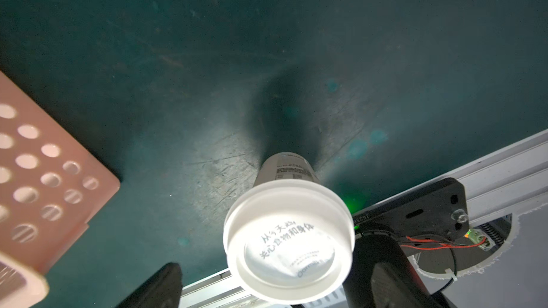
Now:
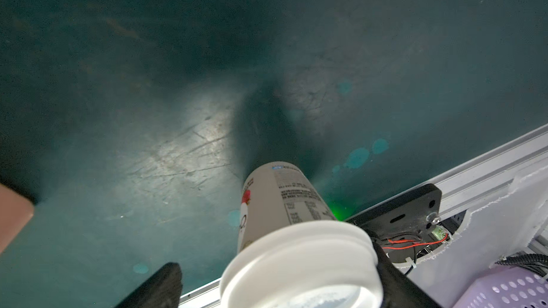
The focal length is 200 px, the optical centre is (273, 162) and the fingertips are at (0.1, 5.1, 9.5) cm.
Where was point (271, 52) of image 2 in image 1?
[266, 64]
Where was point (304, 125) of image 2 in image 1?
[303, 120]
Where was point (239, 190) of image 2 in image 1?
[254, 177]
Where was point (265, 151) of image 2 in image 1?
[273, 143]
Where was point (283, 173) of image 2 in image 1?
[284, 158]
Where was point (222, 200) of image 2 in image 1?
[241, 185]
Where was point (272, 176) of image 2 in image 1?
[276, 160]
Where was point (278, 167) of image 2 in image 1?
[283, 155]
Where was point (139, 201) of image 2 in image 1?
[182, 183]
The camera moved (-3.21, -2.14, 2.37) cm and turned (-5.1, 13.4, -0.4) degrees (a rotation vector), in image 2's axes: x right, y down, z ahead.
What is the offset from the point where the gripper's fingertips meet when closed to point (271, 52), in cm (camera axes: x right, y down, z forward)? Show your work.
In image 1: (266, 64)
Lens distortion: small
With the camera's turn undone = (266, 64) rotated by (5.1, -13.4, 0.4) degrees = (217, 36)
Parallax in x = 217 - 271 = -54 px
Pixels from centre = 217 - 273 = -56 px
Depth = (focal length * move right - pixels from centre * move ahead) / parallax = (200 * (-3.21) - (-56) * 2.37) / (-54) = (-642 - (-132.72)) / (-54) = -509.28 / (-54) = 9.4 cm
Right of the camera ≈ -0.1 cm
Down from the camera ≈ -4.8 cm
From the fingertips = (right, down, depth) - fingertips = (-0.1, -4.8, 9.4) - (0.1, 5.1, 9.5) = (-0.2, -9.9, -0.1) cm
Between the fingers? no
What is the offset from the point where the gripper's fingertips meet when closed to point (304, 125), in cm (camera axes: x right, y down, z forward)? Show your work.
In image 1: (303, 120)
Lens distortion: small
With the camera's turn undone = (303, 120) rotated by (5.1, -13.4, 0.4) degrees = (256, 101)
Parallax in x = 256 - 304 = -48 px
Pixels from centre = 256 - 273 = -17 px
Depth = (focal length * move right - pixels from centre * move ahead) / parallax = (200 * (-3.21) - (-17) * 2.37) / (-48) = (-642 - (-40.29)) / (-48) = -601.71 / (-48) = 12.5 cm
Right of the camera ≈ 1.9 cm
Down from the camera ≈ -2.1 cm
From the fingertips = (right, down, depth) - fingertips = (1.9, -2.1, 12.5) - (0.1, 5.1, 9.5) = (1.8, -7.2, 3.0) cm
Between the fingers? no
